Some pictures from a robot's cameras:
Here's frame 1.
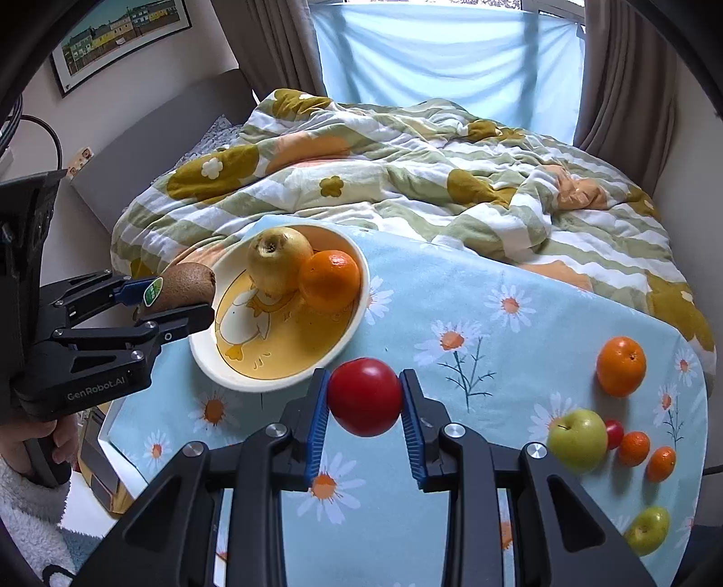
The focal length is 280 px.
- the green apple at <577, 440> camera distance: 14 centimetres.
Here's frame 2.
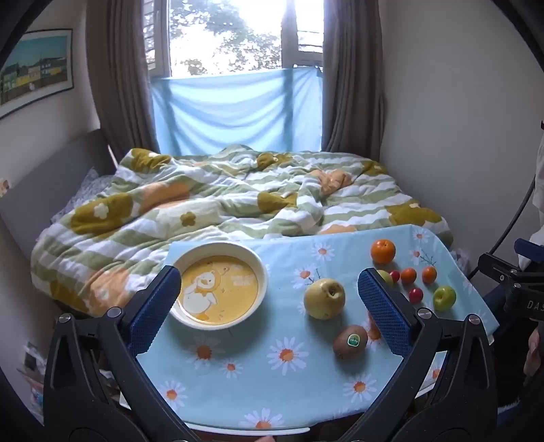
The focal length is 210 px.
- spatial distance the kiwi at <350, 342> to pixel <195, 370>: 24 centimetres.
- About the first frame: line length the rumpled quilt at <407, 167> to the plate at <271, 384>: 65 centimetres.
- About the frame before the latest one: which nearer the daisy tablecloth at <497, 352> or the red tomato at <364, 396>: The red tomato.
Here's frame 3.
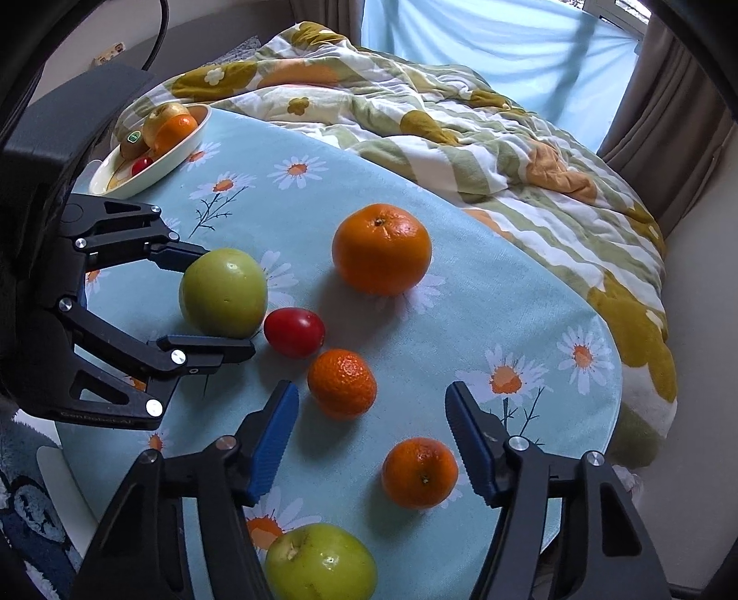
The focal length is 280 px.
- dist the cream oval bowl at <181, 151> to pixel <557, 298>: 39 centimetres.
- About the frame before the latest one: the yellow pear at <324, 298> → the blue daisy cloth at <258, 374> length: 16 centimetres.
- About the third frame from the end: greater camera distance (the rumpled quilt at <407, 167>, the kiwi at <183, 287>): The rumpled quilt.
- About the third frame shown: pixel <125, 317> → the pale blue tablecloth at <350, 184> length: 22 centimetres.
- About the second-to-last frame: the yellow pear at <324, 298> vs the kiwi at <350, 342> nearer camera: The kiwi.
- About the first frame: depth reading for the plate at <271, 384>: 21 centimetres.
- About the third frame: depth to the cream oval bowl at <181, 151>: 22 centimetres.
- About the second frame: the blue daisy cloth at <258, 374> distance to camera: 24 centimetres.
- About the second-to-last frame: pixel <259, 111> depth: 145 centimetres.
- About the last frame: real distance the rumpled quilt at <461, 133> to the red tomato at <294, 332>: 75 centimetres.
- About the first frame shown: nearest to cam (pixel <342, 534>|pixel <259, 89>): Pixel <342, 534>.
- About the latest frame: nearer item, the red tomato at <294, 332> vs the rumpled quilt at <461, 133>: The red tomato.
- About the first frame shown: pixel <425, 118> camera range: 87 centimetres.
